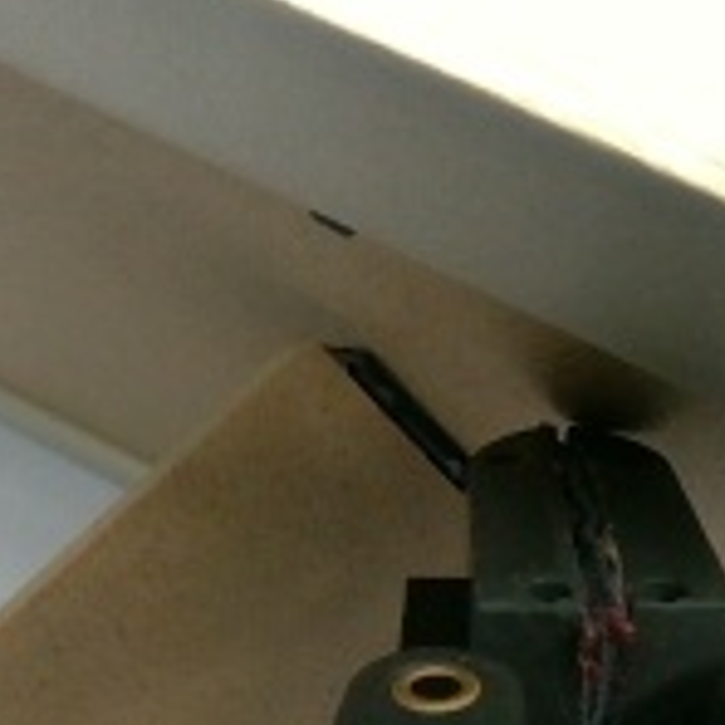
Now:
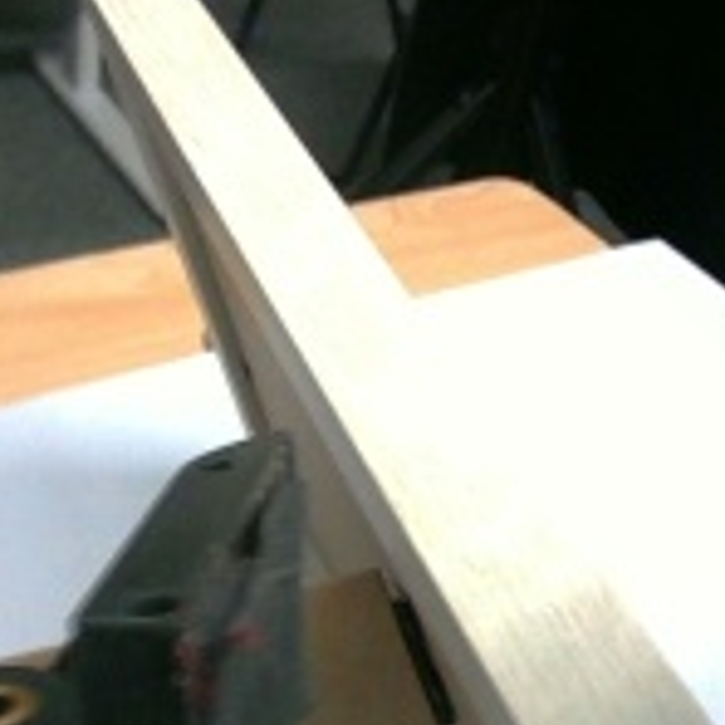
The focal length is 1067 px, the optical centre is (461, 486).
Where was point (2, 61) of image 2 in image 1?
out of view
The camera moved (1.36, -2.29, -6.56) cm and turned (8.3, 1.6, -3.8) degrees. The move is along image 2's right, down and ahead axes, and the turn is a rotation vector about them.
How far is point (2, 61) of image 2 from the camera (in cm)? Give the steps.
Same point in image 1: out of view, so can't triangulate
Estimated depth ~ 182.5 cm
